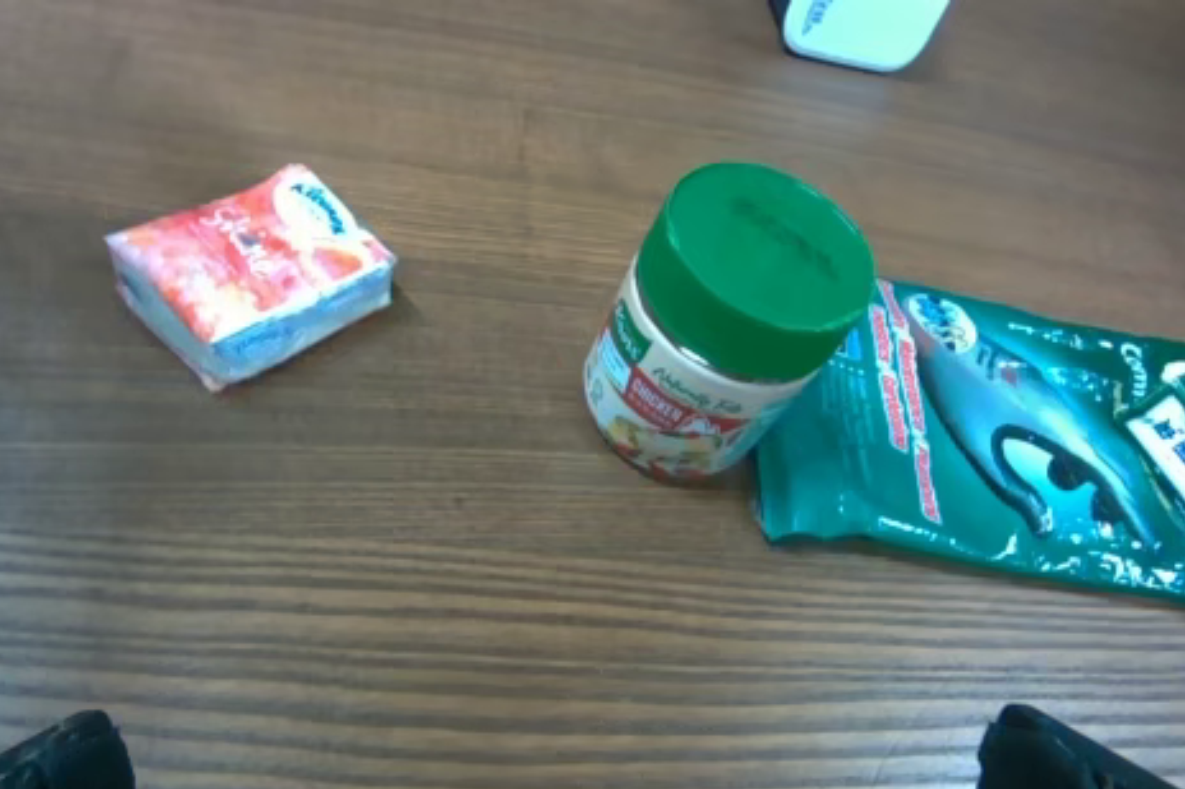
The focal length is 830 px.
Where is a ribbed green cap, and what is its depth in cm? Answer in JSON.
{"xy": [752, 264], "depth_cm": 22.9}
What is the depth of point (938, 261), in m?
0.393
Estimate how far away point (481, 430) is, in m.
0.280
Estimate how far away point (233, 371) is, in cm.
25.4
